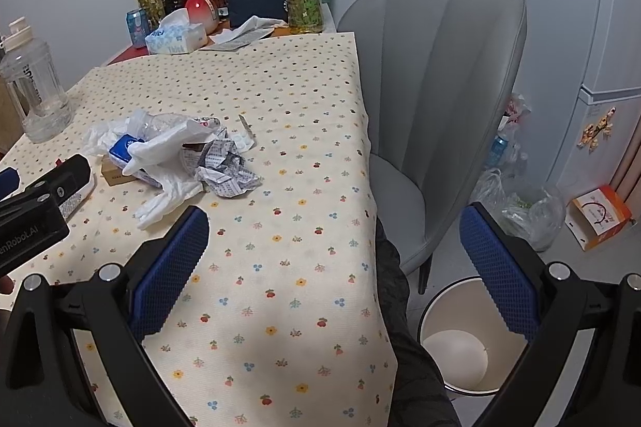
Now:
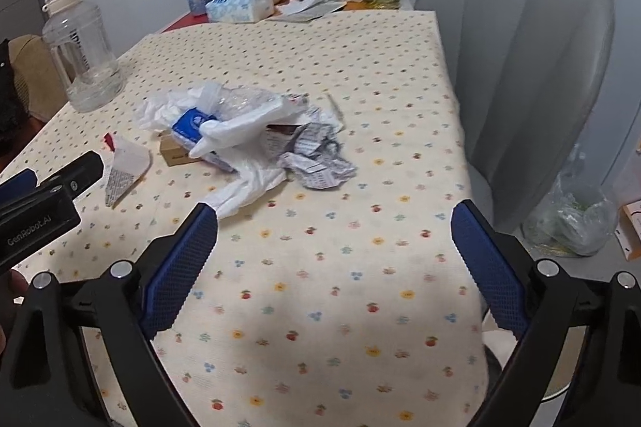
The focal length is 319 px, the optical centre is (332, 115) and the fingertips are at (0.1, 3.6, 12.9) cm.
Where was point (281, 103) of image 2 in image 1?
[186, 124]
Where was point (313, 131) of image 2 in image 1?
[218, 147]
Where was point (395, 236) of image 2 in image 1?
[292, 234]
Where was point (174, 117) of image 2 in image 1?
[111, 142]
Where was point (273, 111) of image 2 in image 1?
[180, 131]
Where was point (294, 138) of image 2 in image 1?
[204, 154]
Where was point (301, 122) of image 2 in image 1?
[208, 140]
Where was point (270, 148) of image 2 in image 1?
[187, 164]
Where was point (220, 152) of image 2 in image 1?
[147, 169]
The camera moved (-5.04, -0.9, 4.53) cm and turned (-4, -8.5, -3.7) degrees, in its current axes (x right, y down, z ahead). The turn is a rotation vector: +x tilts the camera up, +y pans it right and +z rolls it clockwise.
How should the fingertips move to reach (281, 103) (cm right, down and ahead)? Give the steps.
Match in image 1: (186, 124)
Lens distortion: too large to triangulate
Estimated depth: about 22.4 cm
Right of the camera = (x - centre x) * depth / focal length = (281 - 332) * 22.4 / 319 = -3.6 cm
Down from the camera = (y - centre y) * depth / focal length = (103 - 115) * 22.4 / 319 = -0.8 cm
From the fingertips = (right, down, depth) - fingertips = (-3.6, -0.8, 22.4) - (0.1, 3.6, 12.9) = (-3.7, -4.4, 9.5) cm
Between the fingers? no
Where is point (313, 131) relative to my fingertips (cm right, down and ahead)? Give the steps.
Match in image 1: (218, 147)
Lens distortion: too large to triangulate
Estimated depth: about 25.7 cm
Right of the camera = (x - centre x) * depth / focal length = (313 - 332) * 25.7 / 319 = -1.5 cm
Down from the camera = (y - centre y) * depth / focal length = (131 - 115) * 25.7 / 319 = 1.3 cm
From the fingertips = (right, down, depth) - fingertips = (-1.5, 1.3, 25.7) - (0.1, 3.6, 12.9) = (-1.6, -2.3, 12.8) cm
Between the fingers? no
